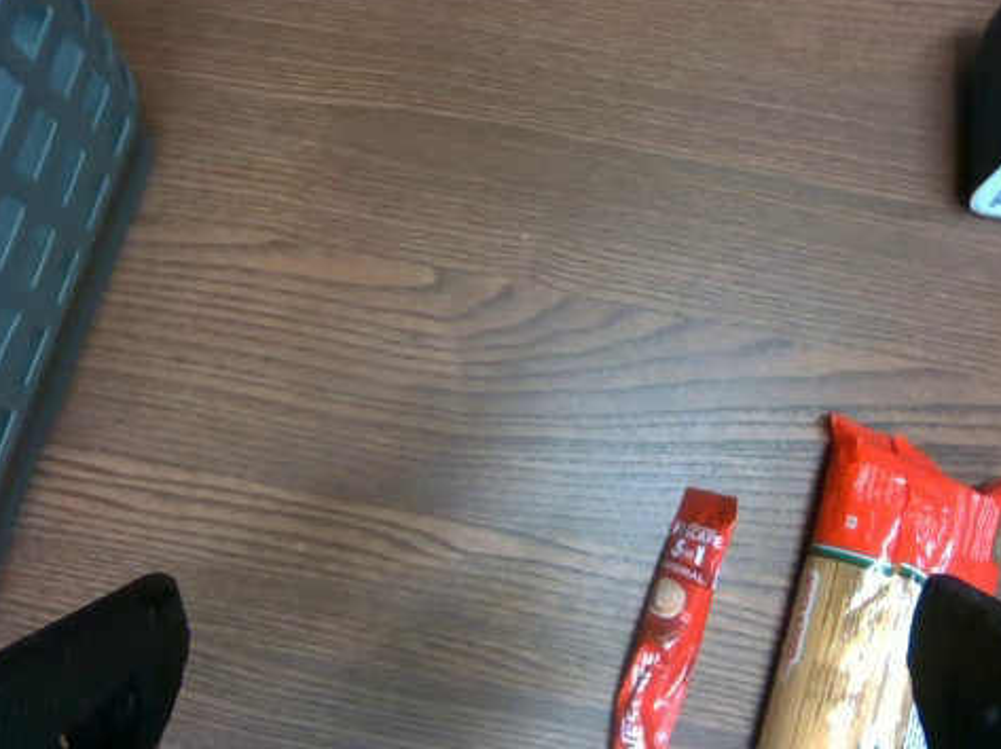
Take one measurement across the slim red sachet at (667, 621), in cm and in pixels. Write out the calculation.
Actual span ~ 2.7 cm
Edges: (645, 614), (703, 632)
Apparent span = sqrt((703 - 645)**2 + (632 - 614)**2) = 61 px
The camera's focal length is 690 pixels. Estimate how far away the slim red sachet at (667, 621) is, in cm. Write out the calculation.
Depth = focal length * actual span / apparent span = 690 * 2.7 / 61 = 30.5 cm
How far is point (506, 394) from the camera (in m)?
0.342
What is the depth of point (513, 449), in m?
0.336
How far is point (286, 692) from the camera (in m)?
0.307
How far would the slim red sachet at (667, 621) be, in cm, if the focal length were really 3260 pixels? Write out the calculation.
Depth = focal length * actual span / apparent span = 3260 * 2.7 / 61 = 144.3 cm
